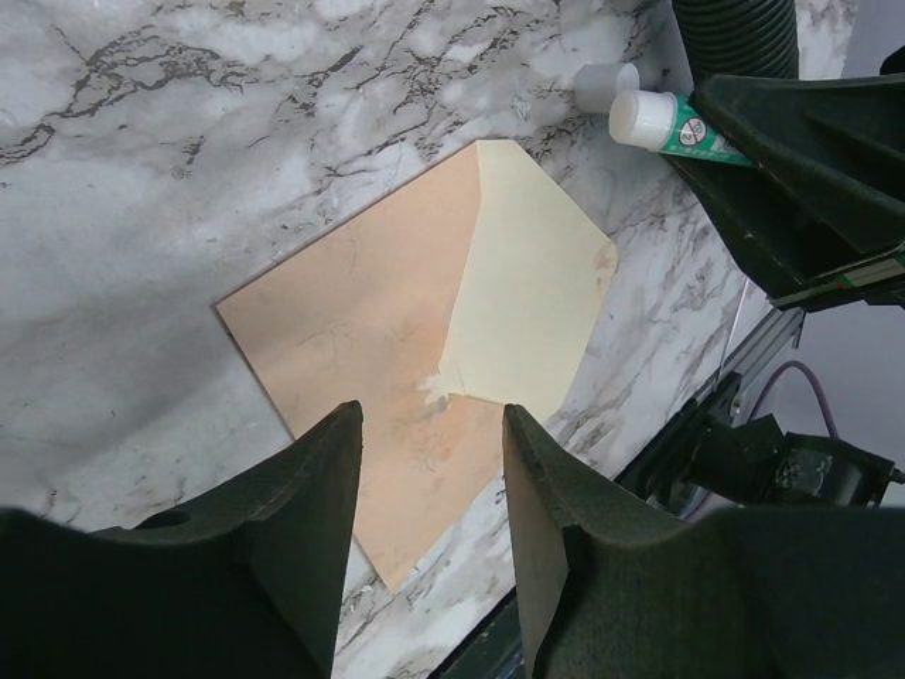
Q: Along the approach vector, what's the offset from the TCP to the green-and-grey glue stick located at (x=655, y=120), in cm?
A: 9.5 centimetres
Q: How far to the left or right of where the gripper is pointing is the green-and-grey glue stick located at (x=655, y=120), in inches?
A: 2.9 inches to the right
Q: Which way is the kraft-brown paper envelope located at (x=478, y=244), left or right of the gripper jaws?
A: right
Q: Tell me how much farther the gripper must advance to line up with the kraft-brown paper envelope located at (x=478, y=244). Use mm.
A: 95 millimetres
